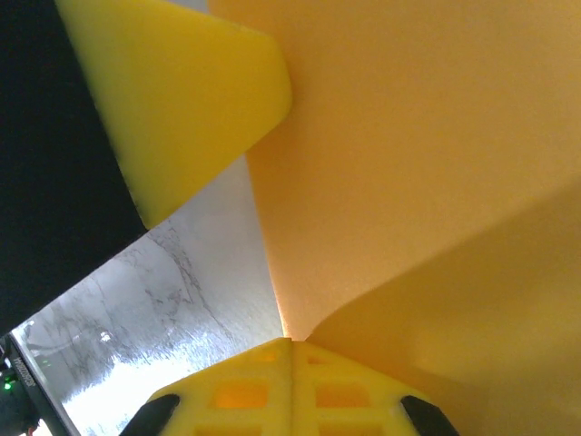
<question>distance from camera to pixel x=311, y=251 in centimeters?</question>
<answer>Roughly 8.4cm</answer>
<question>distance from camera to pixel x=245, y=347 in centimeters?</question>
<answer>Roughly 11.0cm</answer>
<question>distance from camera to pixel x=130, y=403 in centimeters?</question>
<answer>Roughly 18.9cm</answer>
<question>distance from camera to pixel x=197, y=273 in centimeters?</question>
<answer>Roughly 11.7cm</answer>
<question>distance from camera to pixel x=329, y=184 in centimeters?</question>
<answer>Roughly 7.6cm</answer>
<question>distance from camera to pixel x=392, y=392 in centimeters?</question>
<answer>Roughly 6.4cm</answer>
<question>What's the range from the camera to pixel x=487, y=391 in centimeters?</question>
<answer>Roughly 6.4cm</answer>
